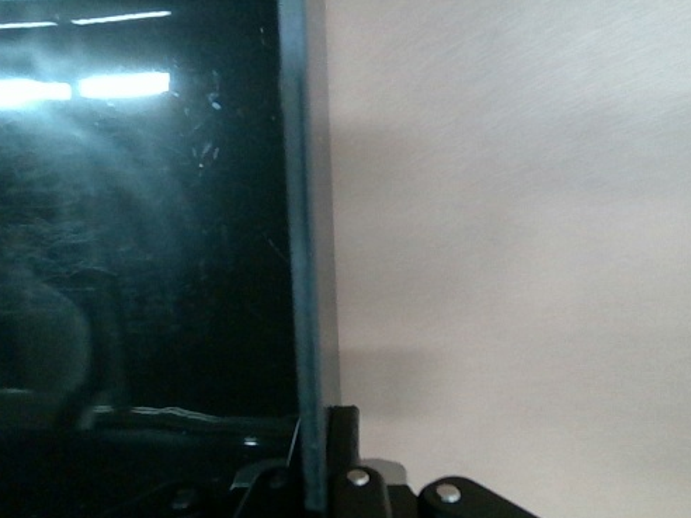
How far is point (x=472, y=219) located from point (x=429, y=98)?
Options: 10.9 cm | 4.3 cm | 17.4 cm | 6.9 cm
Answer: 4.3 cm
More than 9 cm between the camera and point (x=16, y=382)?
Options: No | Yes
Answer: Yes
Next: point (x=163, y=69) or point (x=16, y=316), which is closer to the camera?
Options: point (x=163, y=69) | point (x=16, y=316)
Answer: point (x=163, y=69)
What depth would a depth sensor at the camera report for point (x=540, y=261)?
Options: 18.8 cm | 9.9 cm
Answer: 18.8 cm
How far from the camera would you say point (x=472, y=219) is?
Options: 48.7 cm | 18.5 cm | 30.1 cm
Answer: 18.5 cm
Depth comparison between point (x=429, y=98) and point (x=354, y=382): which is farther?
Options: point (x=429, y=98) | point (x=354, y=382)
Answer: point (x=354, y=382)
